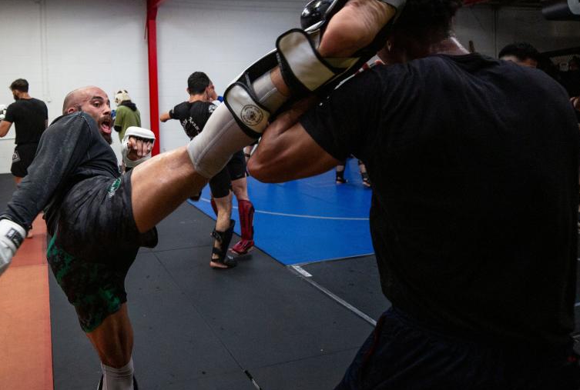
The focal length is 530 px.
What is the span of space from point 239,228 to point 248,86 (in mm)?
5205

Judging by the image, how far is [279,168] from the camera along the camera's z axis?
1214 mm

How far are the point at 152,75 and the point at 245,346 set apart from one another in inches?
380

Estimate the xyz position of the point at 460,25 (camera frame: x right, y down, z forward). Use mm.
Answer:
(4667, -4643, 14747)

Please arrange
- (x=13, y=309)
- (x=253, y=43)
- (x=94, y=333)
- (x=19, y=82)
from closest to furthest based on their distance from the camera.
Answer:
(x=94, y=333), (x=13, y=309), (x=19, y=82), (x=253, y=43)

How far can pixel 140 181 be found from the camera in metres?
1.49

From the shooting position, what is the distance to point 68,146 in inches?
74.7

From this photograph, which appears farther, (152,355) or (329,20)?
(152,355)

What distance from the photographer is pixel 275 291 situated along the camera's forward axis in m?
4.30

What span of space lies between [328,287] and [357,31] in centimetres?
343

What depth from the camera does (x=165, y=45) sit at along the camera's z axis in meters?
12.2

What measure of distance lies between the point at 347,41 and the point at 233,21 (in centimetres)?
1240

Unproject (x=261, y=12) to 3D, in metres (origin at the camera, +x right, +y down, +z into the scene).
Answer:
(-0.71, -4.51, 13.02)

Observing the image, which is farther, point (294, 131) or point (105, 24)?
point (105, 24)

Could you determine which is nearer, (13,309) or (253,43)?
(13,309)

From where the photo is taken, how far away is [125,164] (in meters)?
2.60

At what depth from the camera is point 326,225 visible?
648 cm

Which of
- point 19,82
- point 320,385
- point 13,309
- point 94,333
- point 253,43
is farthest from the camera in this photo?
point 253,43

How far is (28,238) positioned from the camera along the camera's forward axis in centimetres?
621

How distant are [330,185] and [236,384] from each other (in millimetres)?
6769

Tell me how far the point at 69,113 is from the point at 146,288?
249 centimetres

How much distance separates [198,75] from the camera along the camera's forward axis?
5170 millimetres

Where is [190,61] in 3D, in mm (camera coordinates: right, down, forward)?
(-2363, -3186, 12437)
